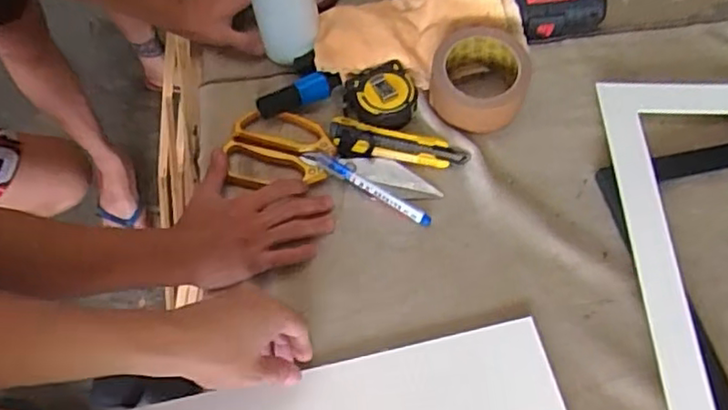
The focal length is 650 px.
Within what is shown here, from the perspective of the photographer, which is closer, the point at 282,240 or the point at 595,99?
the point at 282,240

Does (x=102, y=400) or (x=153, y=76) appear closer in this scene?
(x=102, y=400)

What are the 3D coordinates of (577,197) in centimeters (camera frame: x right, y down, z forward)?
(21.4, -0.8, 64.7)

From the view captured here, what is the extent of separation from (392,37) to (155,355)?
0.455 m

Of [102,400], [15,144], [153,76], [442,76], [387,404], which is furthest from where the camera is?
[153,76]

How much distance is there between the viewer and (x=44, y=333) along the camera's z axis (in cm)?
39.3

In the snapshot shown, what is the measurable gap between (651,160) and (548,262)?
0.159m

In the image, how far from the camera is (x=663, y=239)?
0.611 metres

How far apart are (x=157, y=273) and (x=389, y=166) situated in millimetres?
252

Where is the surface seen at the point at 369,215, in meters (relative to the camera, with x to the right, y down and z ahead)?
(0.006, 0.011, 0.651)

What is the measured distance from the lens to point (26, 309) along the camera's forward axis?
39.5 centimetres

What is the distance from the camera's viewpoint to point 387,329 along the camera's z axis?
1.894ft

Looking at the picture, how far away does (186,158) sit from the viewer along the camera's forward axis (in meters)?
1.462

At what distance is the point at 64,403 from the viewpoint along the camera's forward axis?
1248mm

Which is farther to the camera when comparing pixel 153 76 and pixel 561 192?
pixel 153 76

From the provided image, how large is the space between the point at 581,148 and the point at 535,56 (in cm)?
13.3

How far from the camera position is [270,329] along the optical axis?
1.592 feet

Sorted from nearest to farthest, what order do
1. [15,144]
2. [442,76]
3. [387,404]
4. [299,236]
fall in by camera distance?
[387,404]
[299,236]
[442,76]
[15,144]

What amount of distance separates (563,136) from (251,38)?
14.22 inches

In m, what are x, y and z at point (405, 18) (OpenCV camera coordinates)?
(0.047, -0.212, 0.740)

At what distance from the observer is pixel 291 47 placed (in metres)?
0.726

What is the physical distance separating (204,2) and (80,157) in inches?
13.44

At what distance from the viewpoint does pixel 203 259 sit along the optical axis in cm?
58.2
